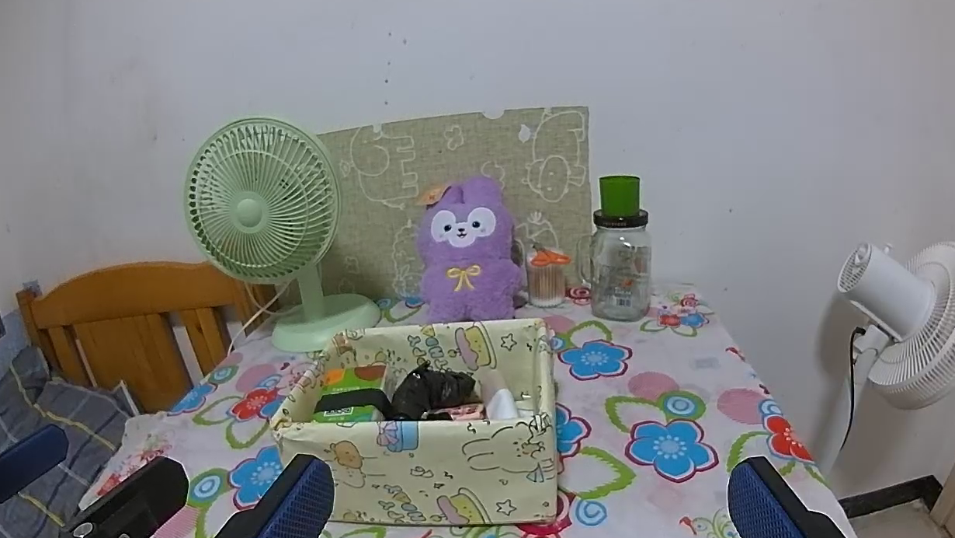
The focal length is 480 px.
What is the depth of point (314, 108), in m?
0.66
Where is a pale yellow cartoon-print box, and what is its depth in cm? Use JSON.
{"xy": [397, 473], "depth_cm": 30.3}
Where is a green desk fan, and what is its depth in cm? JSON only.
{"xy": [259, 189], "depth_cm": 48.5}
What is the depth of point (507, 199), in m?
0.72
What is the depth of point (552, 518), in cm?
32.4
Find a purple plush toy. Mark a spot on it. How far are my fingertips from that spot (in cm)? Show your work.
Where the fingertips would meet: at (533, 456), depth ~ 12.9 cm
Purple plush toy: at (470, 280), depth ~ 62.9 cm
Ahead = object depth - fingertip depth = 62.9 - 12.9 = 50.0 cm
Right of the fingertips ~ -7.9 cm
Down from the fingertips ~ -9.4 cm
Total distance = sqrt(ahead**2 + right**2 + down**2) = sqrt(50.0**2 + (-7.9)**2 + (-9.4)**2) = 51.5 cm
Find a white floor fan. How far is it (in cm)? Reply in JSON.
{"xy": [928, 308], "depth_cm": 55.1}
